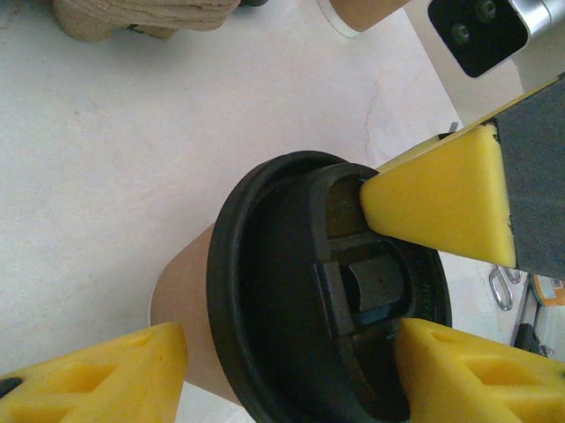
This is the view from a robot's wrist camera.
planar fingertip move to the black lid at (311, 290): Right by 0.2 inches; up by 0.9 inches.
end effector tip to the cup at (351, 17) distance: 13.3 inches.
